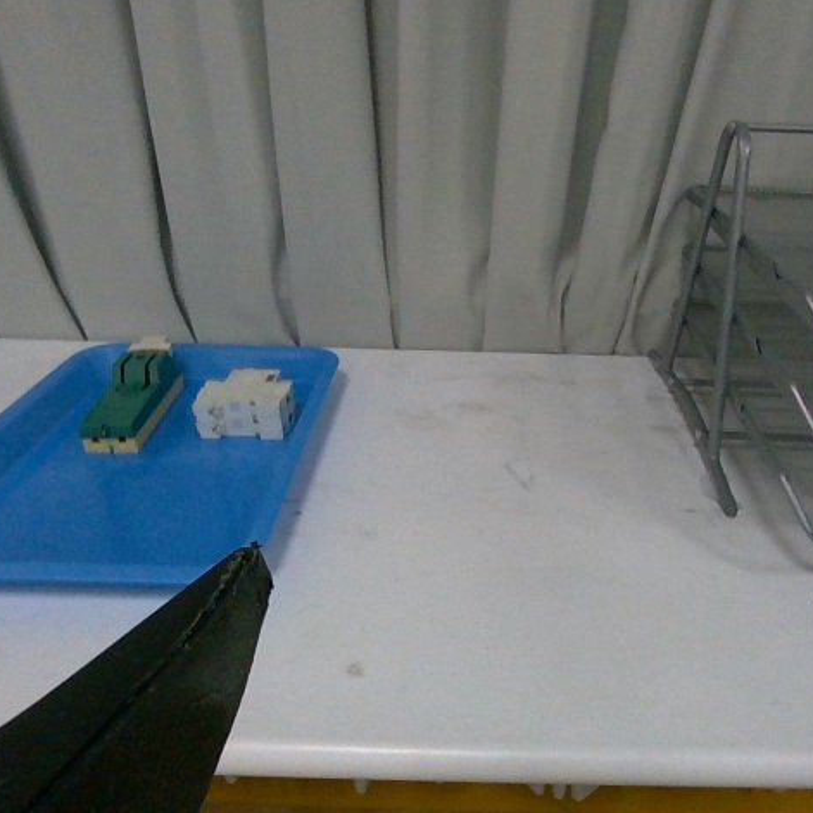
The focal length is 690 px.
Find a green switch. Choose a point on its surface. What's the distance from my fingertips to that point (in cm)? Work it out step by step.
Where the fingertips would meet: pixel (534, 554), depth ~ 10.2 cm
Green switch: pixel (132, 399), depth ~ 58.2 cm
Forward = object depth - fingertip depth = 58.2 - 10.2 = 48.0 cm
Right of the fingertips ~ -29.9 cm
Down from the fingertips ~ -2.9 cm
Total distance = sqrt(forward**2 + right**2 + down**2) = sqrt(48.0**2 + (-29.9)**2 + (-2.9)**2) = 56.6 cm
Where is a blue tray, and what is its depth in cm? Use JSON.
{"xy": [28, 503], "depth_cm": 51.8}
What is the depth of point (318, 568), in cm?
46.4
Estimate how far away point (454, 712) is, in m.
0.374
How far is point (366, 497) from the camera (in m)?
0.533
